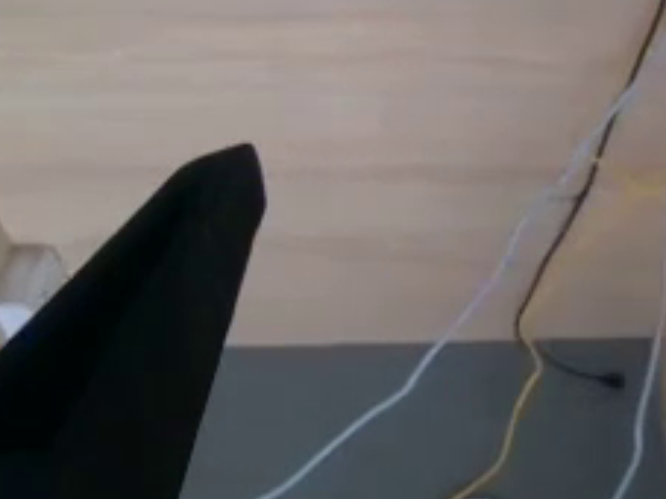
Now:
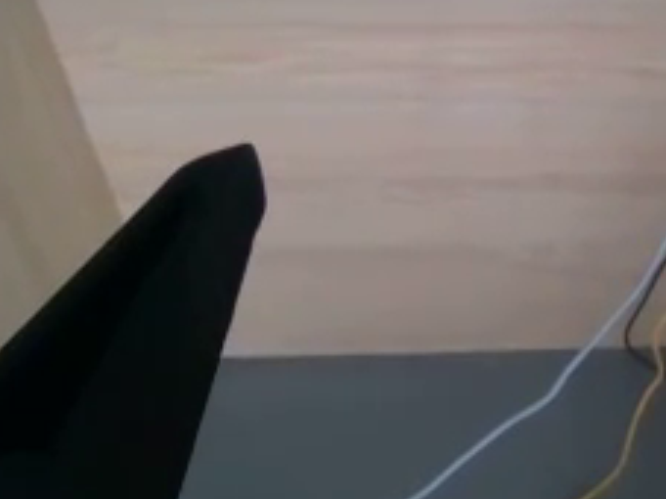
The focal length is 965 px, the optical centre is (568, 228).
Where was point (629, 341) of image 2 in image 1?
[517, 334]
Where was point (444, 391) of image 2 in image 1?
[332, 383]
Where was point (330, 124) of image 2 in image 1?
[185, 114]
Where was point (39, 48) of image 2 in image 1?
out of view
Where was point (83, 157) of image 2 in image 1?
out of view
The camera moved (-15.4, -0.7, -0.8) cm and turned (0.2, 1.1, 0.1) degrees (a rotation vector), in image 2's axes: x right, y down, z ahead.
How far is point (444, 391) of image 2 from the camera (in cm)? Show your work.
Same point in image 1: (332, 383)
Lens distortion: small
Without the rotation = (332, 383) rotated by (-0.2, -1.1, -0.1) degrees = (312, 388)
Disparity in x = 312 − 444 = -132 px
Pixels from centre = 312 − 568 = -256 px
Depth = (focal length × move right − pixels from centre × move ahead) / disparity = (965 × (-15.4) − (-256) × (-0.8)) / (-132) = (-14861 − 204.8) / (-132) = -15065.8 / (-132) = 114.1 cm
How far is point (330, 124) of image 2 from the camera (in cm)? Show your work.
Same point in image 1: (185, 114)
Lens distortion: small
Without the rotation = (185, 114) rotated by (-0.2, -1.1, -0.1) degrees = (163, 117)
Disparity in x = 163 − 330 = -167 px
Pixels from centre = 163 − 568 = -405 px
Depth = (focal length × move right − pixels from centre × move ahead) / disparity = (965 × (-15.4) − (-405) × (-0.8)) / (-167) = (-14861 − 324) / (-167) = -15185 / (-167) = 90.9 cm
